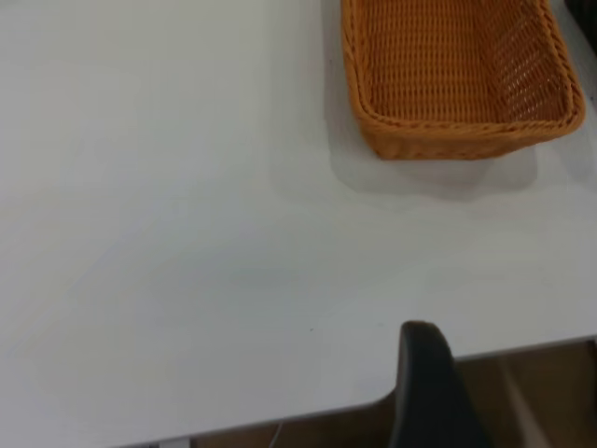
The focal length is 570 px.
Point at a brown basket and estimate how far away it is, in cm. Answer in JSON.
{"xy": [454, 78], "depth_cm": 59.0}
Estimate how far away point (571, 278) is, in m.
0.512
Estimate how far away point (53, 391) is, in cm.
44.2
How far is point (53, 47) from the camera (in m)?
0.592
